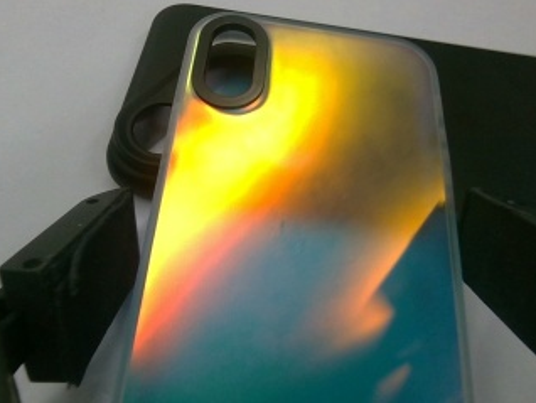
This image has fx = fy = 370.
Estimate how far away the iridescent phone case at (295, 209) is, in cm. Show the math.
Real size ≈ 6.6 cm
Endpoints: (154, 209), (452, 209)
Size in pixels = 452 − 154 = 298 px
Depth = focal length × real size ÷ size in pixels = 370 × 6.6 ÷ 298 = 8.2 cm
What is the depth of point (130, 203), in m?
0.084
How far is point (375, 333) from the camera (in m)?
0.077
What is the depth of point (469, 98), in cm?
12.3
